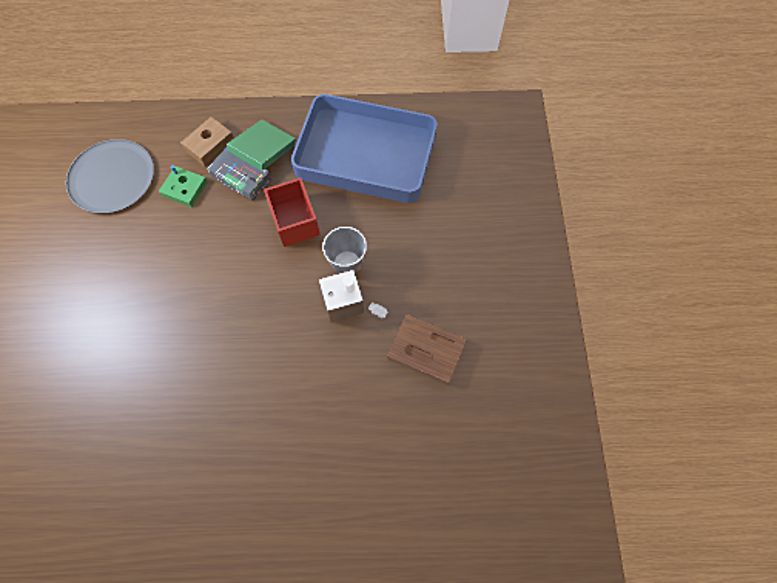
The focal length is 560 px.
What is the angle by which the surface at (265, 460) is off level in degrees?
0 deg
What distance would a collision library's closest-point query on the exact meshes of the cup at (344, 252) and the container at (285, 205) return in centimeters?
4.5 cm
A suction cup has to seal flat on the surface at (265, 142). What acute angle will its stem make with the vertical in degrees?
17 deg
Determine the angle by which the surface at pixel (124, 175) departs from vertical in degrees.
90 deg
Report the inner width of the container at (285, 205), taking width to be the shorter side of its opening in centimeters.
6.4 cm
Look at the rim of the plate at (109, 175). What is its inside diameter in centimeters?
17.0 cm
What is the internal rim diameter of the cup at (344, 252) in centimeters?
7.3 cm
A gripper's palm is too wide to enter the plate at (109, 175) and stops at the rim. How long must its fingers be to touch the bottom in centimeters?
0.9 cm
